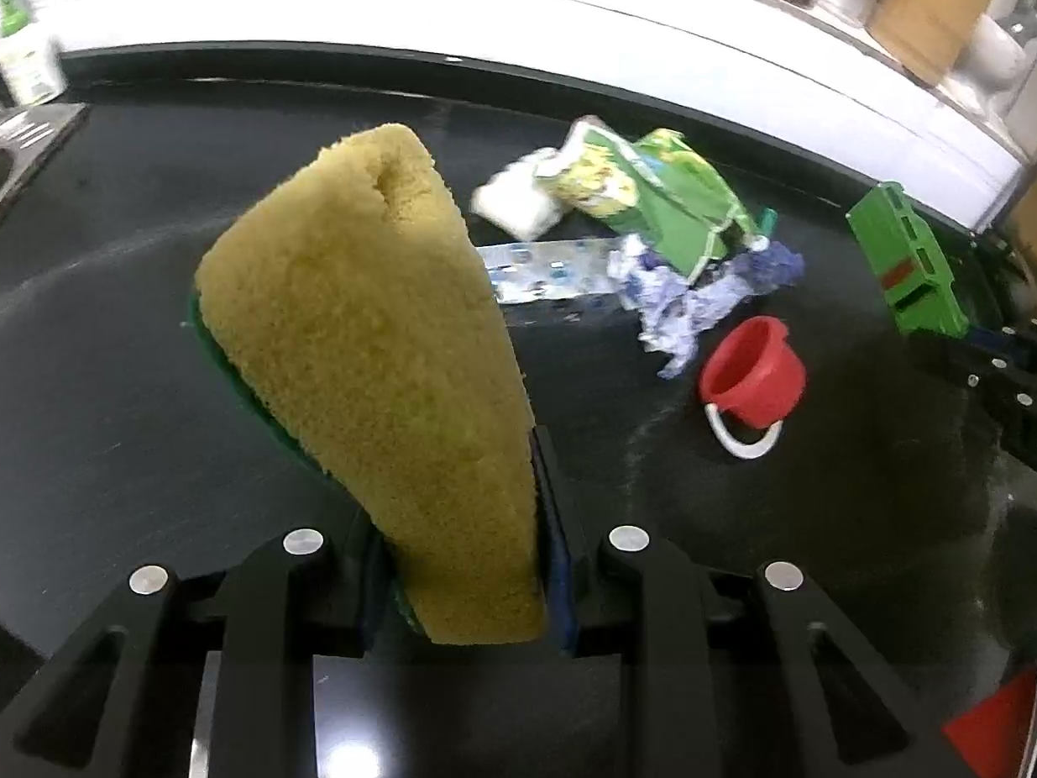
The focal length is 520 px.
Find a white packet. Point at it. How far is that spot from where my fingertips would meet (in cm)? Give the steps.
Where the fingertips would meet: pixel (458, 449), depth ≈ 13.1 cm
White packet: pixel (516, 195), depth ≈ 33.7 cm
Ahead = object depth - fingertip depth = 33.7 - 13.1 = 20.6 cm
Right of the fingertips ≈ 3.9 cm
Down from the fingertips ≈ -11.5 cm
Distance = √(ahead² + right² + down²) = √(20.6² + 3.9² + (-11.5)²) = 23.9 cm
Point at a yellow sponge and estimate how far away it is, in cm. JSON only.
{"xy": [373, 343], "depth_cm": 6.4}
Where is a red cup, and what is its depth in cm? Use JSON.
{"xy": [751, 372], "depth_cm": 24.9}
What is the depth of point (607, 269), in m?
0.311
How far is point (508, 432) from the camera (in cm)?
8.5
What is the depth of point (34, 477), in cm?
22.7
